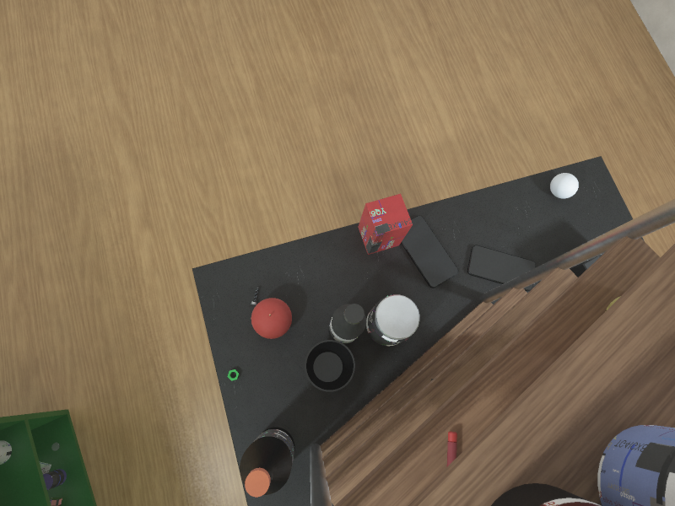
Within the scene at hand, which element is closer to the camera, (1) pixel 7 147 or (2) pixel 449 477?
(2) pixel 449 477

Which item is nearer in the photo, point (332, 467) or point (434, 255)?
point (332, 467)

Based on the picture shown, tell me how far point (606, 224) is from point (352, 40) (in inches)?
57.05

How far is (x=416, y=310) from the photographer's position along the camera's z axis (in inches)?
32.02

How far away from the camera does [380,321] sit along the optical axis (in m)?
0.804

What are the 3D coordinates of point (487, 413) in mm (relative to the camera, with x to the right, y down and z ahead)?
(150, 161, 449)

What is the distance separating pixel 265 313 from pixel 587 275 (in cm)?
54.4

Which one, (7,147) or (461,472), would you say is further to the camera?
(7,147)

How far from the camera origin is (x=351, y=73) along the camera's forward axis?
196.8 centimetres

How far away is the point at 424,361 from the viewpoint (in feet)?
2.923

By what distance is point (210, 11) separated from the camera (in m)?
2.012

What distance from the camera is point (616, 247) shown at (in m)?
0.508

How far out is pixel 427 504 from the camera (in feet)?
0.955

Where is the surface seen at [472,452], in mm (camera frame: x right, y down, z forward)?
(90, 134, 301)

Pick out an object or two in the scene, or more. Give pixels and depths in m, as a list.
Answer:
- bottle (267, 462): 0.617 m
- box (384, 223): 0.836 m
- jar (392, 320): 0.806 m

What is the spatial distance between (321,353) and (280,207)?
3.225 ft

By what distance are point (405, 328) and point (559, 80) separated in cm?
176.5

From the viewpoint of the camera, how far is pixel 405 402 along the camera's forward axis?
727 mm
